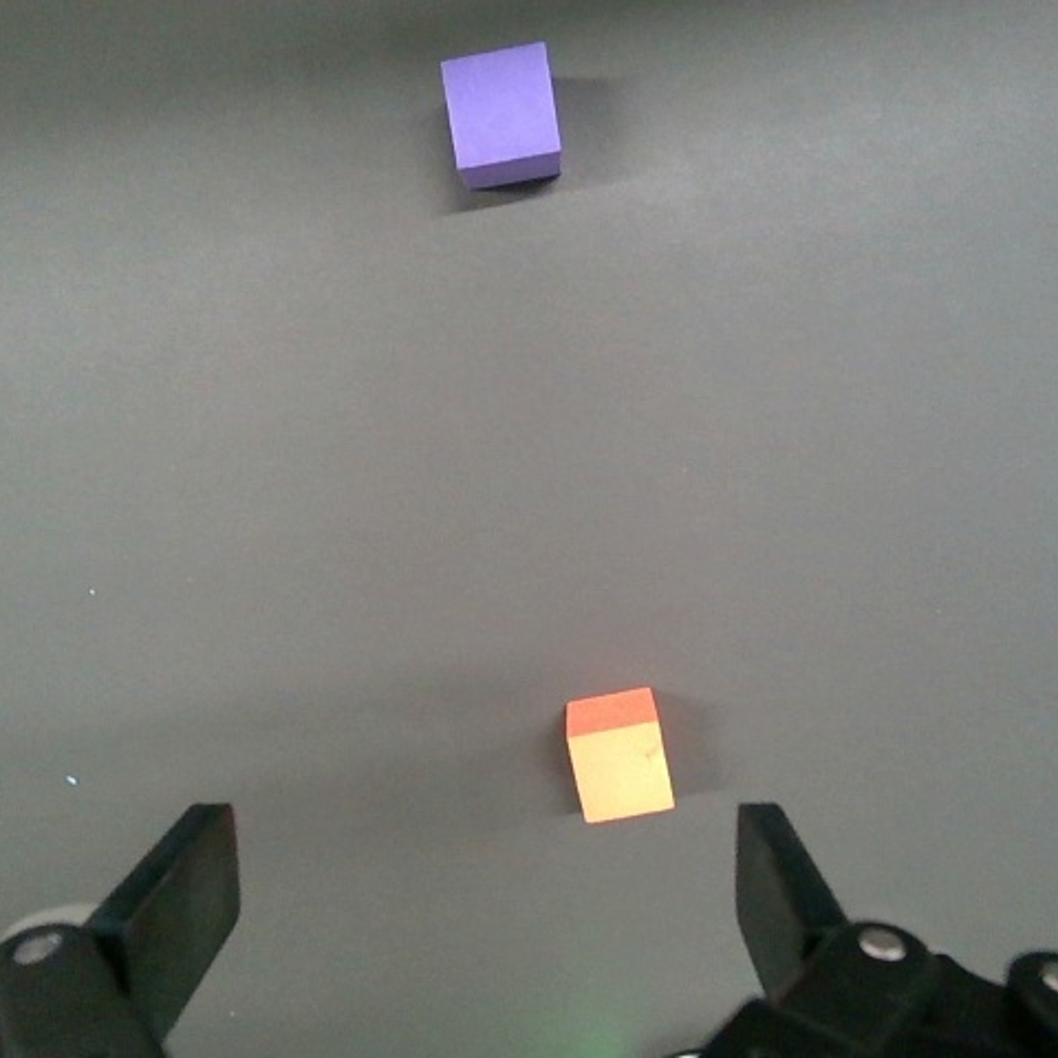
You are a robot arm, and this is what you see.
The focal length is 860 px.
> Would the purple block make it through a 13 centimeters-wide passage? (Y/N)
Y.
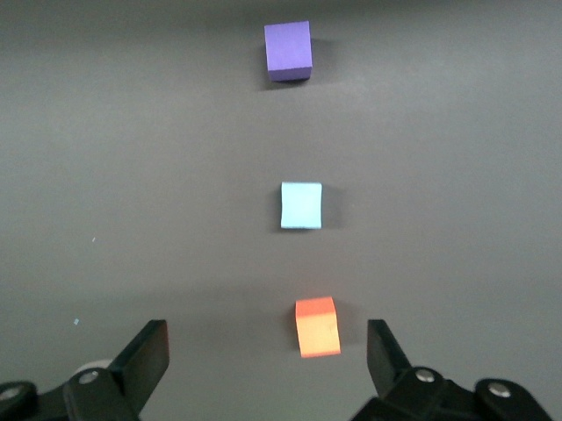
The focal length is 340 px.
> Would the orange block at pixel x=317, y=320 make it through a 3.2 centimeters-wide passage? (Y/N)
N.
